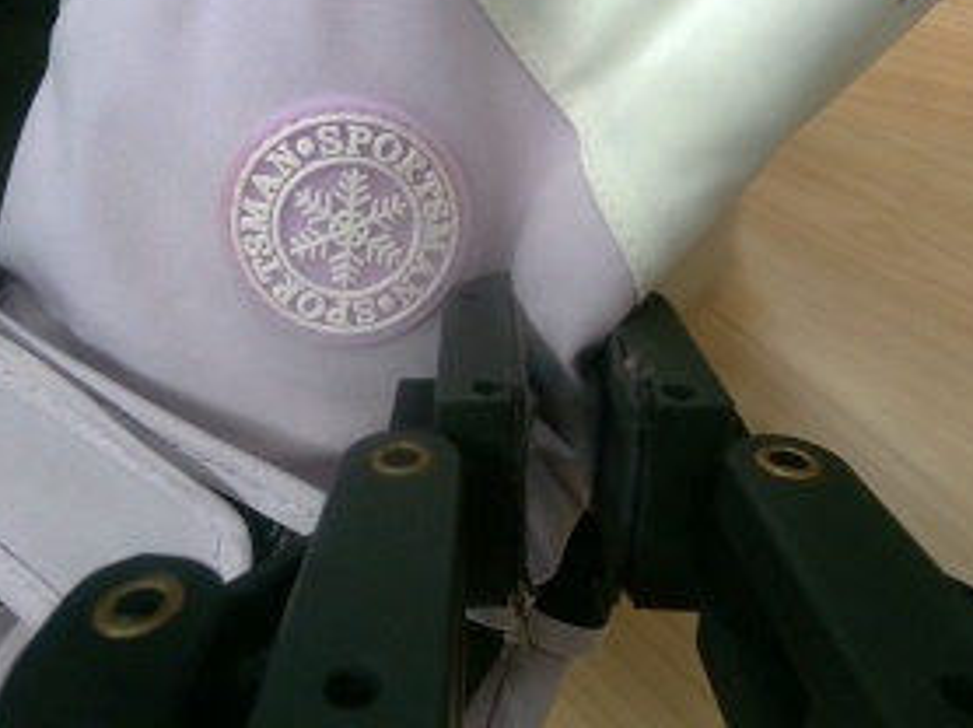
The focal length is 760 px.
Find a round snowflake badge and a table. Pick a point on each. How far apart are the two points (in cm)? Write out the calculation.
Round snowflake badge: pixel (341, 218), depth ≈ 8.9 cm
Table: pixel (960, 271), depth ≈ 26.1 cm
Gap in the image plane ≈ 18.4 cm
Depth gap = 26.1 - 8.9 = 17.2 cm
Distance = √(gap in the image plane² + depth gap²) = √(18.4² + 17.2²) = 25.2 cm
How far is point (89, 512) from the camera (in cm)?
9.0
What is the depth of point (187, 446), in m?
0.090
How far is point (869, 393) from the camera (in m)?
0.249
